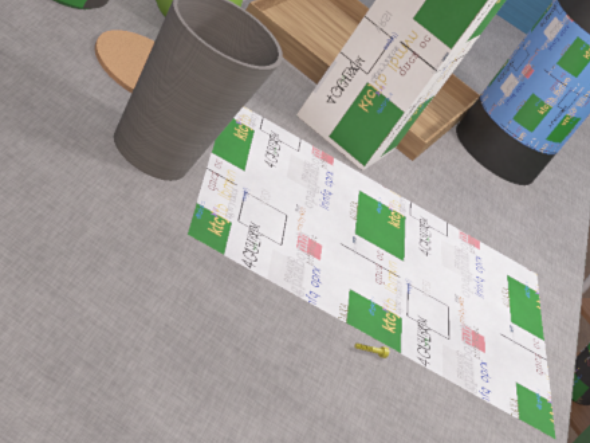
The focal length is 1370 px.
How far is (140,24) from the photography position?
110.7 cm

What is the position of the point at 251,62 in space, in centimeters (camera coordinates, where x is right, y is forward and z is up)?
(-3.0, 95.0, 11.1)

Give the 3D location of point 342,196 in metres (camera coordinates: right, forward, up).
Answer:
(0.037, 1.074, 0.019)

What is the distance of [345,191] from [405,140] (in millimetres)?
126

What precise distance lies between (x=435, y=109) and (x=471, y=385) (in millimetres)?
393

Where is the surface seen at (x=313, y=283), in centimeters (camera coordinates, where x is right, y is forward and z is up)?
(1.2, 95.5, -4.3)

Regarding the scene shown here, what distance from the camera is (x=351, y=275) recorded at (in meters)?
0.992

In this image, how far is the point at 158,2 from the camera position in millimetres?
1118

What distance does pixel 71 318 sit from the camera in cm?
78.6

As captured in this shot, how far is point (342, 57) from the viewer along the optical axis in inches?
43.43

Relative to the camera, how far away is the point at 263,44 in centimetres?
94.5

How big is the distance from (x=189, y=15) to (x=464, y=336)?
308 millimetres

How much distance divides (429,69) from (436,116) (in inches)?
8.34

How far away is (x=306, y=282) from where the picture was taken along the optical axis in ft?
3.123

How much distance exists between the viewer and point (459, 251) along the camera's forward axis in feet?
3.643

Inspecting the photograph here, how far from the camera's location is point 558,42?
1.203 m
